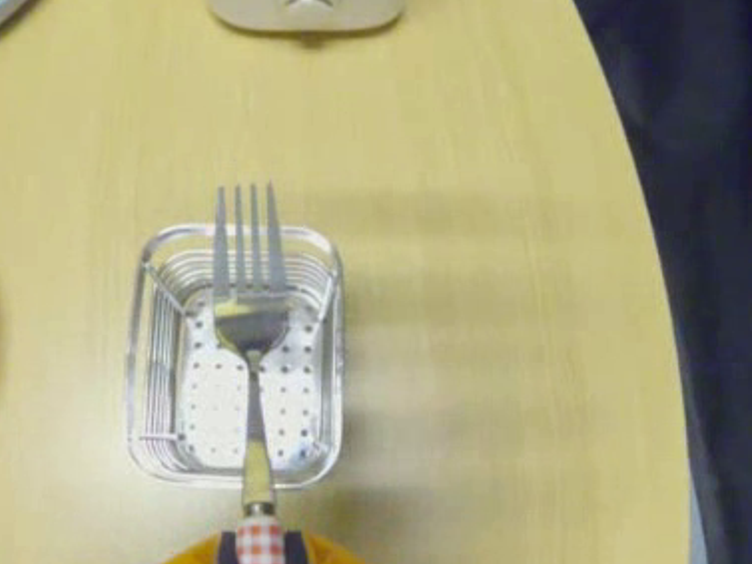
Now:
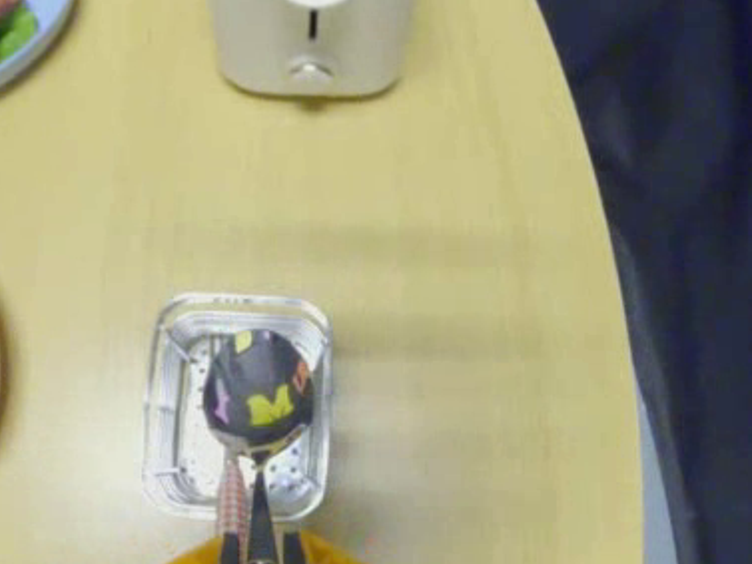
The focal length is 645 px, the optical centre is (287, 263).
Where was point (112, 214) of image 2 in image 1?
[98, 162]
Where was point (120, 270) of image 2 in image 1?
[107, 220]
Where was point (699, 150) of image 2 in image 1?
[711, 105]
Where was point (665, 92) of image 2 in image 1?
[673, 47]
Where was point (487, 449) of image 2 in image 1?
[516, 406]
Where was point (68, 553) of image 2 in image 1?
[57, 533]
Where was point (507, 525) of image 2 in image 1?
[541, 490]
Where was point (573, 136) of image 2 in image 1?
[588, 74]
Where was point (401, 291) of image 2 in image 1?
[415, 235]
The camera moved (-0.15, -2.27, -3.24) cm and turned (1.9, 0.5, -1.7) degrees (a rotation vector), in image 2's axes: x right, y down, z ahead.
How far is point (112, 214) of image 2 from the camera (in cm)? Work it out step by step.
Match in image 1: (98, 162)
Lens distortion: too large to triangulate
Estimated depth ~ 38.8 cm
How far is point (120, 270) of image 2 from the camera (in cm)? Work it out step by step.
Match in image 1: (107, 220)
Lens distortion: too large to triangulate
Estimated depth ~ 37.4 cm
